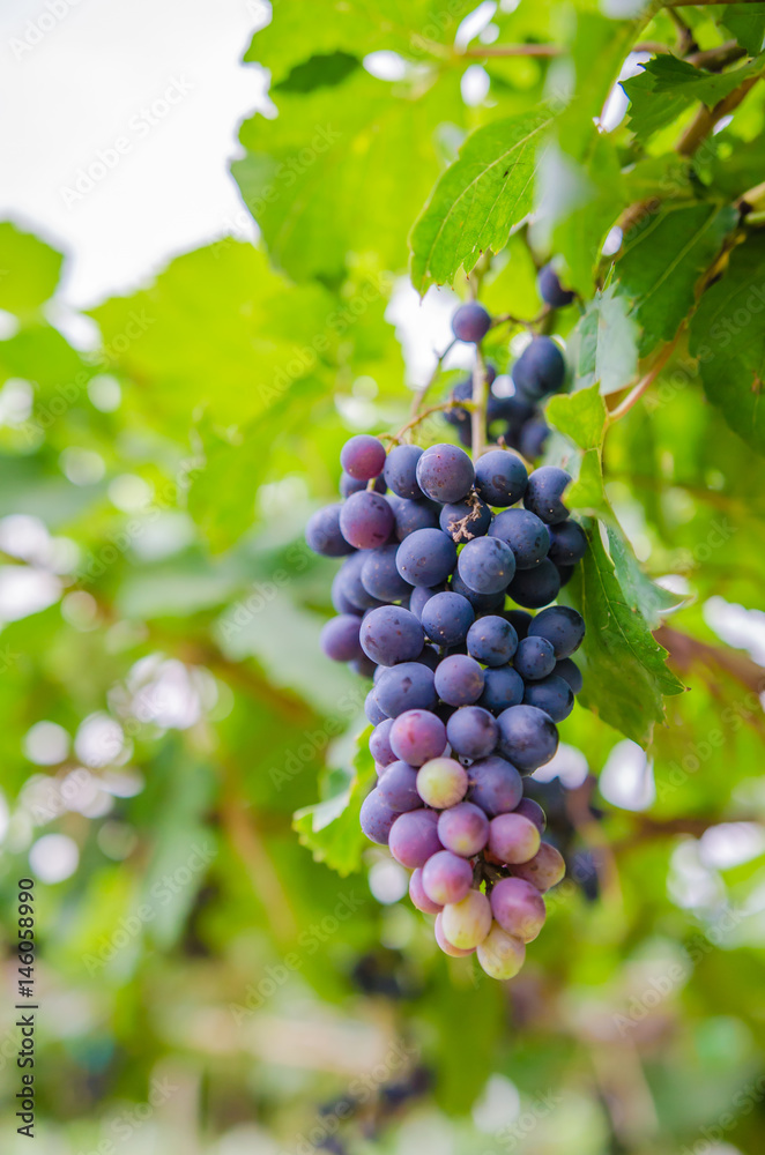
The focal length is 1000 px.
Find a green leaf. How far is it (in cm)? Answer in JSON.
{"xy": [619, 639], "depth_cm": 30.9}
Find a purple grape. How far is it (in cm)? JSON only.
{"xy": [527, 737], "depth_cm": 28.1}
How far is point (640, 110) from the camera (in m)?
0.33
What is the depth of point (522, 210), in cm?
33.3
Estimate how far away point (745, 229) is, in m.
0.37
